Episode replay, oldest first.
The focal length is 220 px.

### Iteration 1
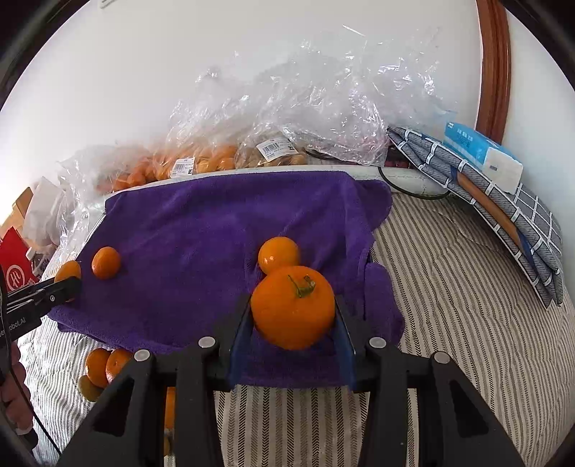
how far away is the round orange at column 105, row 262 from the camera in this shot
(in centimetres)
approximately 18.3 centimetres
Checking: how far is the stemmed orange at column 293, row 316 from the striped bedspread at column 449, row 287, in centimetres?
approximately 16.2 centimetres
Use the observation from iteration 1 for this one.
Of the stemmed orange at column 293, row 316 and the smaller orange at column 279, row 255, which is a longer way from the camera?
the smaller orange

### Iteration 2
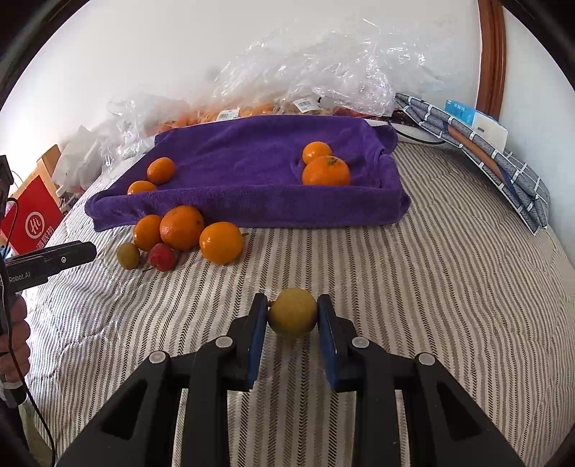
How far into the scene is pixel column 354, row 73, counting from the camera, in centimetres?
approximately 30.2 centimetres
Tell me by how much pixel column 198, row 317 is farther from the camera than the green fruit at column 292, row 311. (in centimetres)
approximately 3.0 centimetres

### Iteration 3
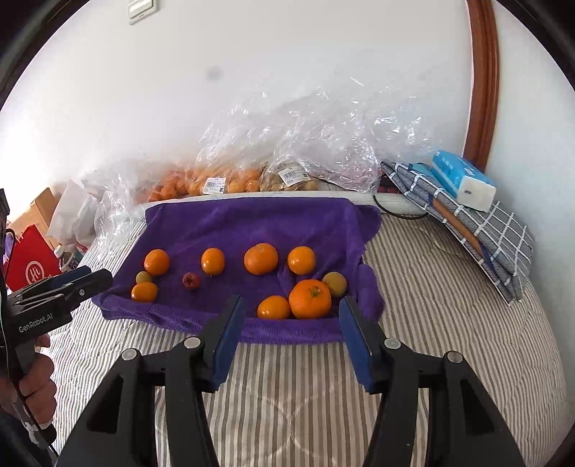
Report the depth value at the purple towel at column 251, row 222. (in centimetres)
approximately 34.3 centimetres
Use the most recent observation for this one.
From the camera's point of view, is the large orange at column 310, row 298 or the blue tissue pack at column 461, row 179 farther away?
the blue tissue pack
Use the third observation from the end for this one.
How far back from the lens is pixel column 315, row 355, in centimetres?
approximately 13.4 centimetres
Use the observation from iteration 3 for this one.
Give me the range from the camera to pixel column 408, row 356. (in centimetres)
approximately 6.6 centimetres
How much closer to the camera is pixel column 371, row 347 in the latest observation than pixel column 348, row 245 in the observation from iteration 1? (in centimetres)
10.4 centimetres
